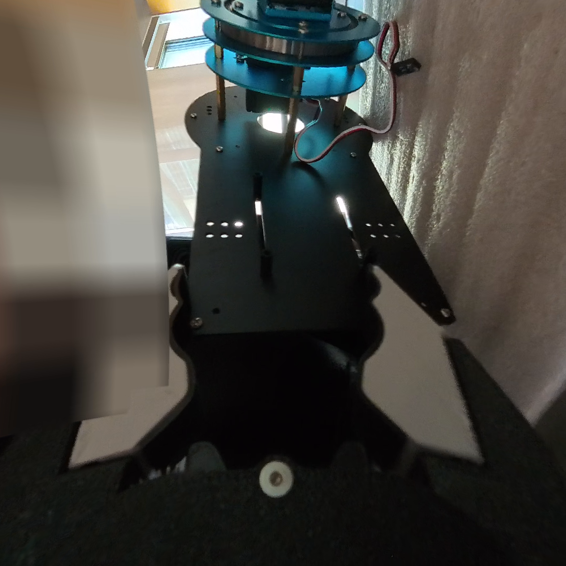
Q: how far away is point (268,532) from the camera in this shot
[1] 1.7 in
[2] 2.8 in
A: 1
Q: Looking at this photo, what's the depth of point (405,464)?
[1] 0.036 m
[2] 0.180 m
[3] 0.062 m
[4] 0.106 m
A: 3
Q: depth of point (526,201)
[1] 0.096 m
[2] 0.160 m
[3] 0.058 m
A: 1
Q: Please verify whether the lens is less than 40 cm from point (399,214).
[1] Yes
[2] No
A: 1
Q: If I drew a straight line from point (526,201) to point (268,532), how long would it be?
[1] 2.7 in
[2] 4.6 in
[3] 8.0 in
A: 2
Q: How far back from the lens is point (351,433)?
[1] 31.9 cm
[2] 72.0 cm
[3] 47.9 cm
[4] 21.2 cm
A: 4
